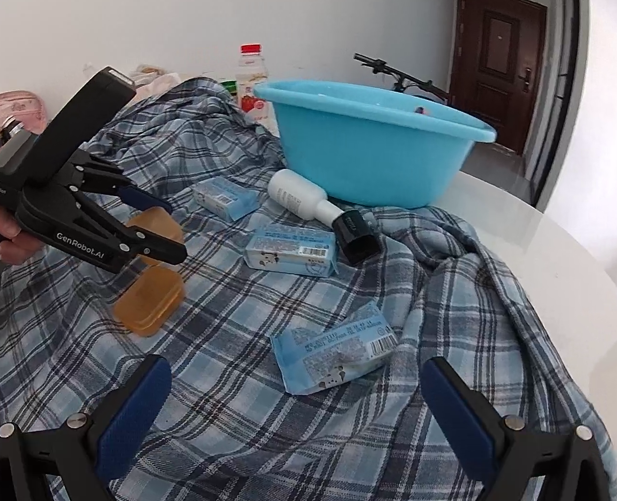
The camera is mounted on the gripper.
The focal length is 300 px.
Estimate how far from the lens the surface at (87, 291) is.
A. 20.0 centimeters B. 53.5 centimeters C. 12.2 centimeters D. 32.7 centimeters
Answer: A.
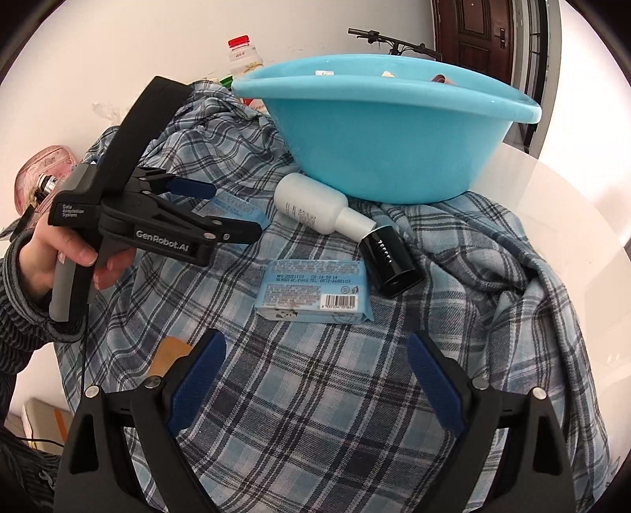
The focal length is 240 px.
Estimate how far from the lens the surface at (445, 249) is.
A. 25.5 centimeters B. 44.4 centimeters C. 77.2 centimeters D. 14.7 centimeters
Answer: D.
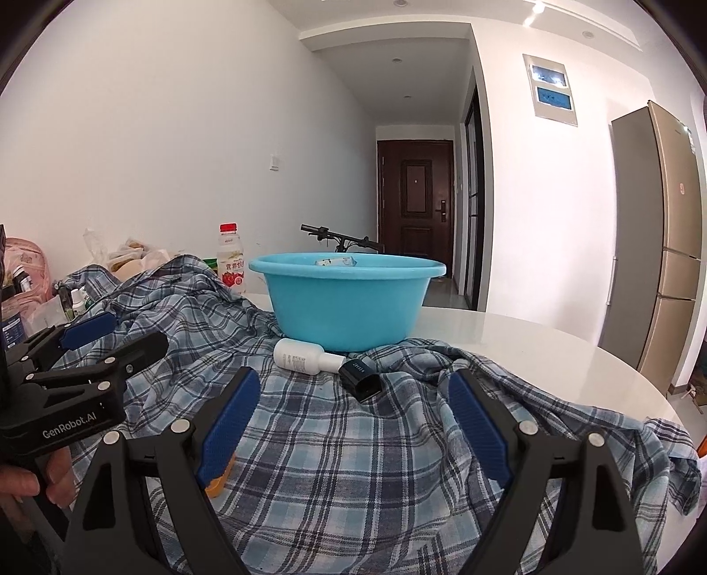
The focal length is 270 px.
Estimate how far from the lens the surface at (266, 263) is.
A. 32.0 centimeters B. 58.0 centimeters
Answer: A.
